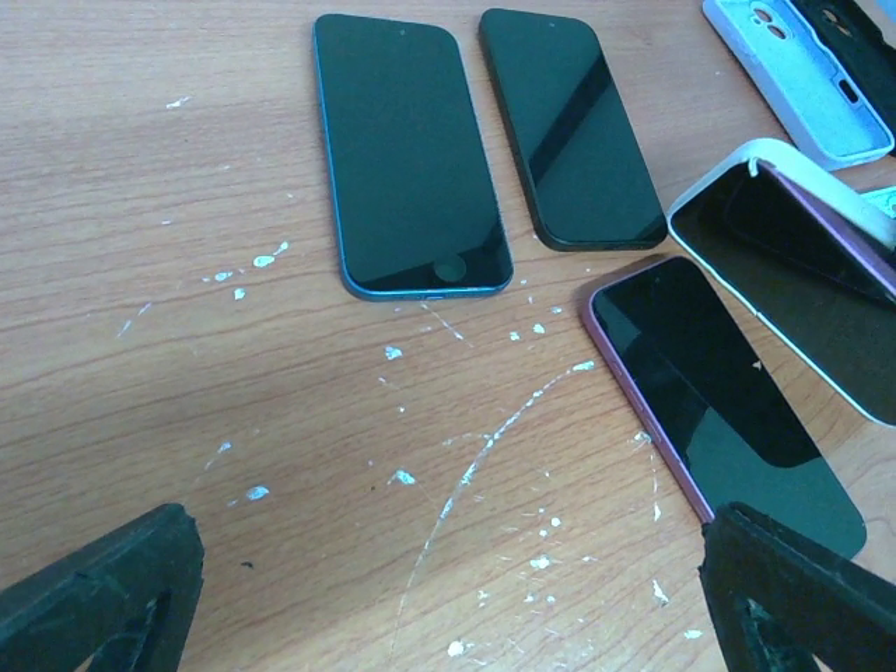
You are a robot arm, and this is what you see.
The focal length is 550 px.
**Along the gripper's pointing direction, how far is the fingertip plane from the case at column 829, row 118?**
320 mm

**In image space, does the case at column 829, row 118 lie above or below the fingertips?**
Above

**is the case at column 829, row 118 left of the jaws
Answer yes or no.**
No

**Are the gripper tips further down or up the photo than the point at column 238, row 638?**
Up

